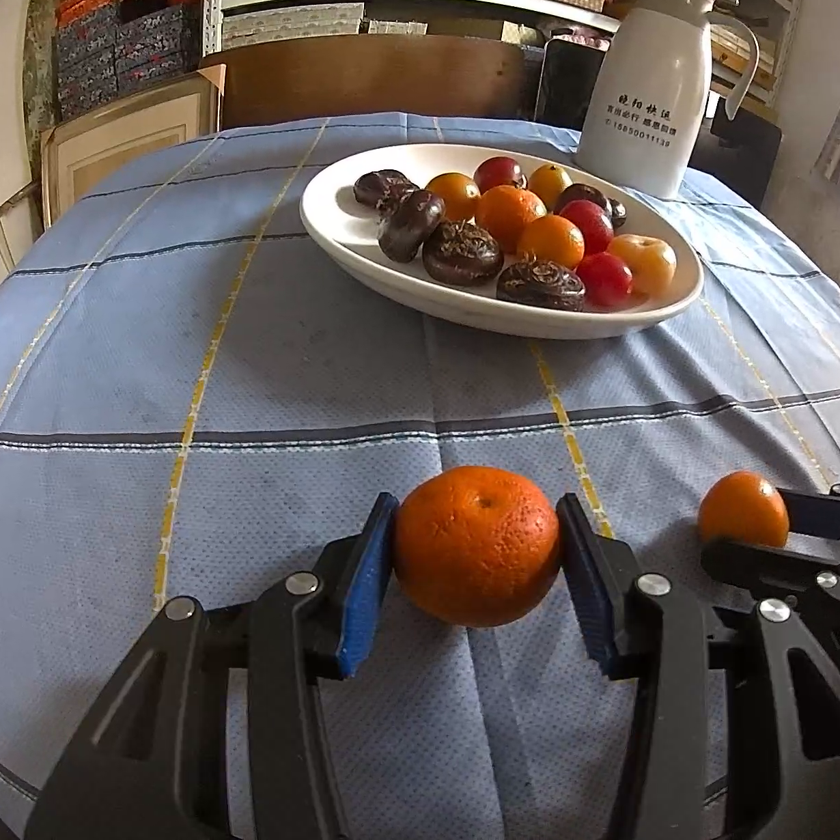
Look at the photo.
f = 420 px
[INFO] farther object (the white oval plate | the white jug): the white jug
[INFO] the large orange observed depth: 9cm
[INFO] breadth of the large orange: 4cm
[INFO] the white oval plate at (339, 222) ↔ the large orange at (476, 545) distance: 22cm
